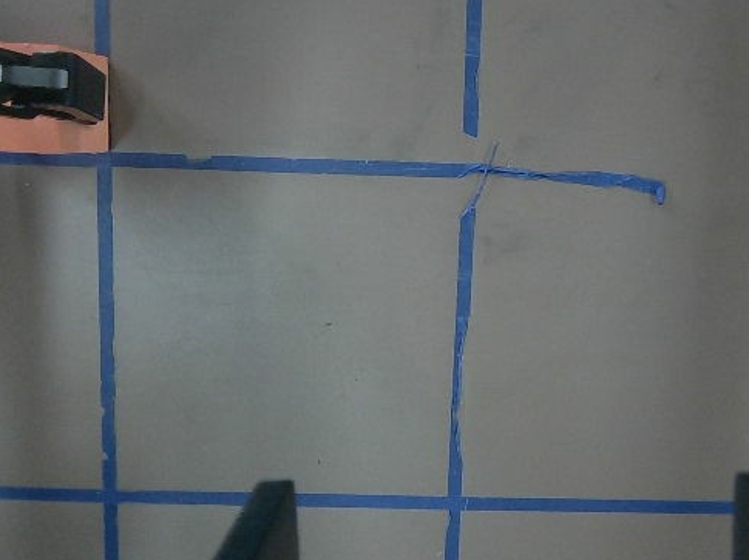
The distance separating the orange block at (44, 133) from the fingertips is 16.3 inches.
